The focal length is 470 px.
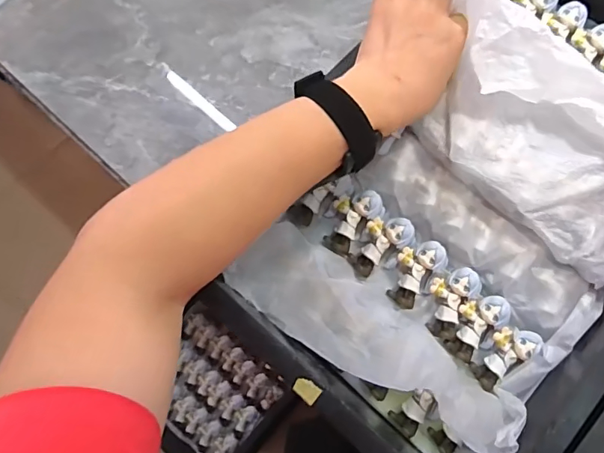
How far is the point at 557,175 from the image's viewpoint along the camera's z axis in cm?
36.2

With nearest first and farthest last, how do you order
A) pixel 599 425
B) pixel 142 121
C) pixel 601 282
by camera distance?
1. pixel 599 425
2. pixel 601 282
3. pixel 142 121

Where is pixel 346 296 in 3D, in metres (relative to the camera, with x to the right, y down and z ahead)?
(0.038, 0.058, 0.381)

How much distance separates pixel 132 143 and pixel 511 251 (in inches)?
15.15

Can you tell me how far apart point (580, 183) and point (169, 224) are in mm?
313

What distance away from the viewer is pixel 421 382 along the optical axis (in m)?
0.325

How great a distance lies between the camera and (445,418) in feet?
1.035

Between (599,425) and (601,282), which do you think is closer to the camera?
(599,425)

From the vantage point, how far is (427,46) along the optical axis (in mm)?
324

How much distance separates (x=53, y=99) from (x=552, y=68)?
1.635ft

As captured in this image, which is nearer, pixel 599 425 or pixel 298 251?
pixel 599 425

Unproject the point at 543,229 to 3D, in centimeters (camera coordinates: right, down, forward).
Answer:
(19.7, 0.2, 35.4)

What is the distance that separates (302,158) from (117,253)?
0.115m

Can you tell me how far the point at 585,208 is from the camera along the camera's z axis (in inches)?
13.96

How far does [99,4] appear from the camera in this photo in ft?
1.852

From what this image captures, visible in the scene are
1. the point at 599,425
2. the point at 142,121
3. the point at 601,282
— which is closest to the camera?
the point at 599,425

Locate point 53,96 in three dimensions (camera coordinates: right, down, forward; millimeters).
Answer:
(-255, -135, 546)

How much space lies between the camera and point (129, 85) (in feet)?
1.729

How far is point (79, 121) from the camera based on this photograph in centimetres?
53.1

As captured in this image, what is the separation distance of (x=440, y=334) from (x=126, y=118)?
0.381 m

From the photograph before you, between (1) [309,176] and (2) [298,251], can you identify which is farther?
(2) [298,251]

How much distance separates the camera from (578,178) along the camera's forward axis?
0.355 metres

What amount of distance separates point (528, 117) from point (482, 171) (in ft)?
0.218
